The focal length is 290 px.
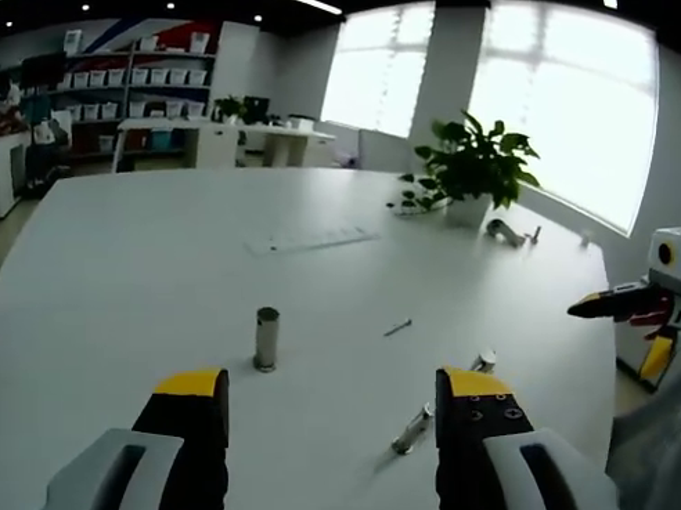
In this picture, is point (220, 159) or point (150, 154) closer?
point (220, 159)

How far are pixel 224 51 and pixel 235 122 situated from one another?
2.484 metres

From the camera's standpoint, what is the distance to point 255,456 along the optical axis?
17.9 centimetres

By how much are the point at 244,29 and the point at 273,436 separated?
6027 millimetres

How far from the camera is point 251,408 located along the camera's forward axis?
0.218m

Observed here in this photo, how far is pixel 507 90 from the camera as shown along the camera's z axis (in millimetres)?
2061

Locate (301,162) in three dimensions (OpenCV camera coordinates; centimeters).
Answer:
(-45.1, -107.1, 325.3)

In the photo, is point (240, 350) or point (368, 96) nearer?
point (240, 350)

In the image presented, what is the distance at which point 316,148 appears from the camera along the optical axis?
322.1 cm

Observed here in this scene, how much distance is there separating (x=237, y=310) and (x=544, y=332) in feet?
1.614

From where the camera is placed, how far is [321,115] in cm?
417.7

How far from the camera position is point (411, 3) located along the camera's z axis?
2539 millimetres

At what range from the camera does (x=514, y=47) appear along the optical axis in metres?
1.862

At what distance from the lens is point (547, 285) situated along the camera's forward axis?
607mm

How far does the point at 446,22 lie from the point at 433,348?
3.355m

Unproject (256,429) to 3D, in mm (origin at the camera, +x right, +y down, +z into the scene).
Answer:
(-66, 143, 202)

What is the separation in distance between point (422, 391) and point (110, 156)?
5.306 m

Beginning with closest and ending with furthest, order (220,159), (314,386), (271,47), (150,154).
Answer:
(314,386)
(220,159)
(150,154)
(271,47)

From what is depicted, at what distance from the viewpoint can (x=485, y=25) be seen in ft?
6.382

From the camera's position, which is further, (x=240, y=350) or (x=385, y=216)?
(x=385, y=216)

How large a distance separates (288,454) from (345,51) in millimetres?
4651

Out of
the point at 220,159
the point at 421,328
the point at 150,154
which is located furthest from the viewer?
the point at 150,154

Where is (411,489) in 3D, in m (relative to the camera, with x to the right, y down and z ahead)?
(0.059, 0.188, 0.173)
